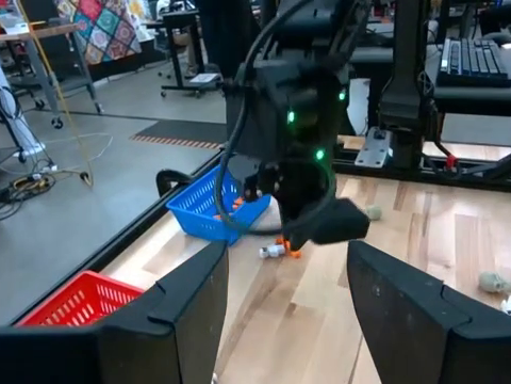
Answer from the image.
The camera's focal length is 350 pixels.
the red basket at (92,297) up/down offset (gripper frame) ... Down 8 inches
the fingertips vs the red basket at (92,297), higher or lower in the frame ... Higher
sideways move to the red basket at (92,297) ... Left 8 inches
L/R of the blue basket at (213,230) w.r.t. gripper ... Left
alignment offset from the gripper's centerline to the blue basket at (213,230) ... Left 3 inches, down 6 inches
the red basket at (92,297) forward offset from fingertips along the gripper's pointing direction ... 10 inches
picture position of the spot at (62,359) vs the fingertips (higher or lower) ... Lower
